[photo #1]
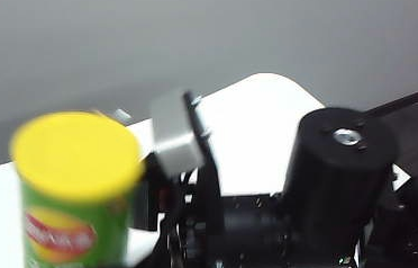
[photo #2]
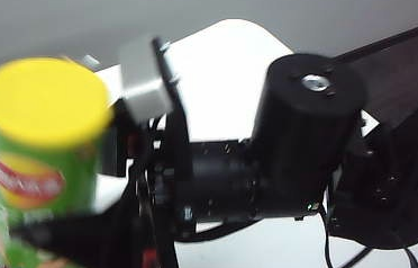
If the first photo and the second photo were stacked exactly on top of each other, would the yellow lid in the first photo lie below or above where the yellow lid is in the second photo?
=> below
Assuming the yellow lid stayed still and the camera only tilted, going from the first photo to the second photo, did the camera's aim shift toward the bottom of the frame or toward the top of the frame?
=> toward the bottom of the frame
